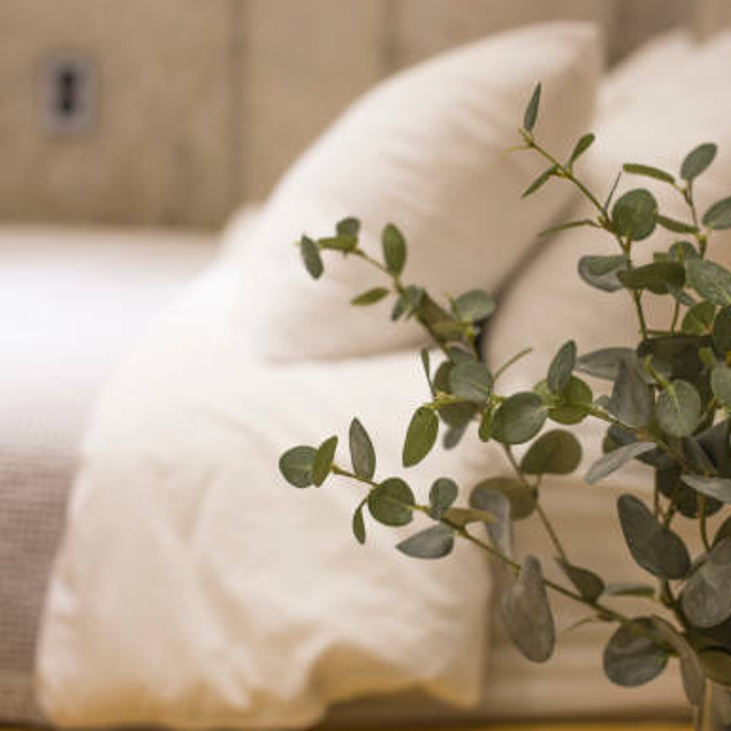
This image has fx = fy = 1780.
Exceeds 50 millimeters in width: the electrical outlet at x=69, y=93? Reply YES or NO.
YES.
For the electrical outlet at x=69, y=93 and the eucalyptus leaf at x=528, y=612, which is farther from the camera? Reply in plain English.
Between the electrical outlet at x=69, y=93 and the eucalyptus leaf at x=528, y=612, the greater distance from the camera belongs to the electrical outlet.
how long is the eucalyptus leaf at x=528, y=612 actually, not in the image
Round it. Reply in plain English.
Along its longest axis, the eucalyptus leaf at x=528, y=612 measures 5 centimeters.
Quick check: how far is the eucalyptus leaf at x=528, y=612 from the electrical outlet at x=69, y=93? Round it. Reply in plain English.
Straight-line distance, the eucalyptus leaf at x=528, y=612 to the electrical outlet at x=69, y=93: 196 centimeters.
